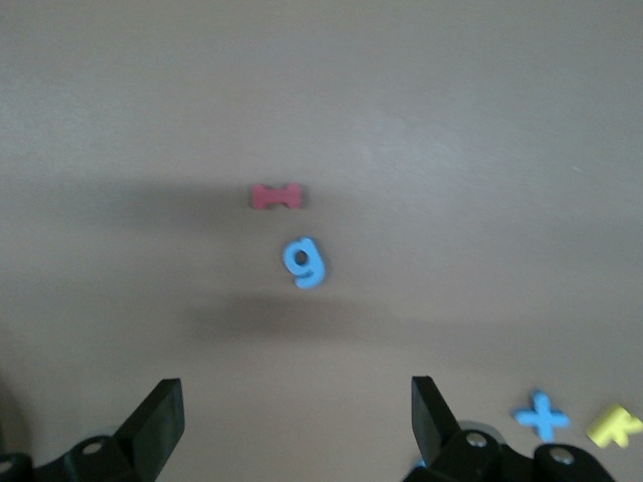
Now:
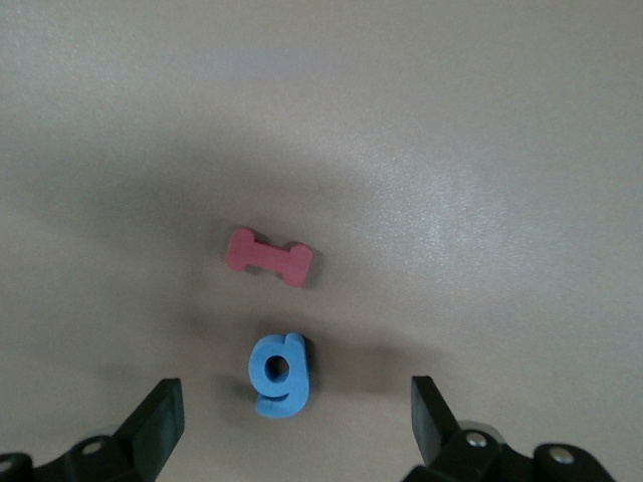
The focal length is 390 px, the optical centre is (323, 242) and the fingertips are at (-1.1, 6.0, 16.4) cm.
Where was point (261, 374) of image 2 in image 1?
[292, 263]
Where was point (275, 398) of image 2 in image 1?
[304, 276]
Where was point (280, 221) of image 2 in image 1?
[275, 173]
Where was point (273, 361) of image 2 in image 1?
[298, 255]
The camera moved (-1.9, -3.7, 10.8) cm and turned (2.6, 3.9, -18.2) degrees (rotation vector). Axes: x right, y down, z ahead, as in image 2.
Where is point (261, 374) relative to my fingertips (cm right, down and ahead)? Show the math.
In image 1: (292, 263)
Lens distortion: small
Corrected for the turn = (292, 263) rotated by (-2.6, -3.9, 18.2) degrees = (258, 266)
Shift in y = 266 − 374 = -108 px
Pixels from centre = 266 − 242 = 24 px
Depth = (focal length × move down − pixels from centre × move ahead) ÷ shift = (390 × (-3.7) − 24 × 10.8) ÷ (-108) = (-1443 − 259.2) ÷ (-108) = -1702.2 ÷ (-108) = 15.8 cm
Right of the camera = (x − centre x) × depth ÷ focal length = (261 − 323) × 15.8 ÷ 390 = -2.5 cm
Down from the camera = (y − centre y) × depth ÷ focal length = (374 − 242) × 15.8 ÷ 390 = 5.3 cm
Offset = (right, down, depth) − fingertips = (-2.5, 5.3, 15.8) − (-1.1, 6.0, 16.4) = (-1.4, -0.7, -0.6) cm
Between the fingers? yes
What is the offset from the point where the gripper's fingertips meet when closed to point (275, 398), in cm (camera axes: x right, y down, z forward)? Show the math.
In image 1: (304, 276)
Lens distortion: small
Corrected for the turn = (304, 276) rotated by (-2.6, -3.9, 18.2) degrees = (265, 282)
Shift in y = 282 − 398 = -116 px
Pixels from centre = 282 − 242 = 40 px
Depth = (focal length × move down − pixels from centre × move ahead) ÷ shift = (390 × (-3.7) − 40 × 10.8) ÷ (-116) = (-1443 − 432) ÷ (-116) = -1875 ÷ (-116) = 16.2 cm
Right of the camera = (x − centre x) × depth ÷ focal length = (275 − 323) × 16.2 ÷ 390 = -2.0 cm
Down from the camera = (y − centre y) × depth ÷ focal length = (398 − 242) × 16.2 ÷ 390 = 6.5 cm
Offset = (right, down, depth) − fingertips = (-2.0, 6.5, 16.2) − (-1.1, 6.0, 16.4) = (-0.9, 0.5, -0.2) cm
Between the fingers? yes
